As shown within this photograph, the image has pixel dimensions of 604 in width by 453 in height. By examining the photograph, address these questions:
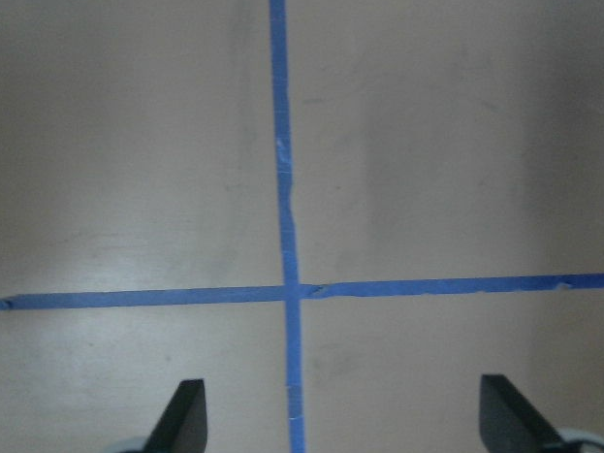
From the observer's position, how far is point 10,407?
0.966ft

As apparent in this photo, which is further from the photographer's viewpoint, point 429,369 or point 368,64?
point 429,369

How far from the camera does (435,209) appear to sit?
0.939ft

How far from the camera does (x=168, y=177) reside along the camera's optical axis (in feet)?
0.919

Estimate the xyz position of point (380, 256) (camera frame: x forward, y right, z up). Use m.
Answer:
(0.288, 0.050, -0.019)

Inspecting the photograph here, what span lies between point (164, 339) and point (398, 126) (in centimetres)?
20.1

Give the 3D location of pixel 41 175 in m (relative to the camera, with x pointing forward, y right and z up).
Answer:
(0.279, -0.161, 0.032)

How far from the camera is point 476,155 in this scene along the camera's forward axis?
0.929ft

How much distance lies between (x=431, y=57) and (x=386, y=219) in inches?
4.07

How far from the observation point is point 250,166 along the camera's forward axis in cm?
28.1

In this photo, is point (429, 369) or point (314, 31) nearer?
point (314, 31)

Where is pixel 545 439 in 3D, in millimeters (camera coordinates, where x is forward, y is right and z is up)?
(109, 59, -52)

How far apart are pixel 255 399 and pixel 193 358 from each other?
0.160 feet

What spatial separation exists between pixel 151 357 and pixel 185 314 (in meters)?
0.036

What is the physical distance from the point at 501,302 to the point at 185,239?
8.19 inches

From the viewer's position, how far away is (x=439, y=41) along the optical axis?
0.275 m

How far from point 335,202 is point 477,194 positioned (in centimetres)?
9.0

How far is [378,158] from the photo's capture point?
282 mm

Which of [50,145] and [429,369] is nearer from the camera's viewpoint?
[50,145]

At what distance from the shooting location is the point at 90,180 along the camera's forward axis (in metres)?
0.279

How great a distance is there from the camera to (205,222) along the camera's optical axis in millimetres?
284
